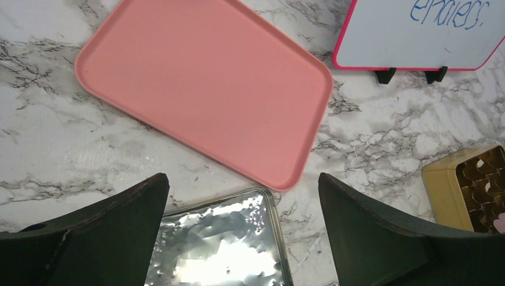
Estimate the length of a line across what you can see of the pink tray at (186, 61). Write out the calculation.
Physical span ~ 31.0 cm
Opposite edges: (108, 17), (317, 128)
Apparent span = sqrt((317 - 108)**2 + (128 - 17)**2) = 237 px
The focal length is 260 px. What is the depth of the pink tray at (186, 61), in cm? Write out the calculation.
Distance = focal length * physical span / apparent span = 260 * 31.0 / 237 = 34.0 cm
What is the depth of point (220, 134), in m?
0.337
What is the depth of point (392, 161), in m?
0.458
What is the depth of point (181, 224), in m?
0.300
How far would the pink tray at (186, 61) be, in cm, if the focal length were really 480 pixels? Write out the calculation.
Distance = focal length * physical span / apparent span = 480 * 31.0 / 237 = 62.8 cm
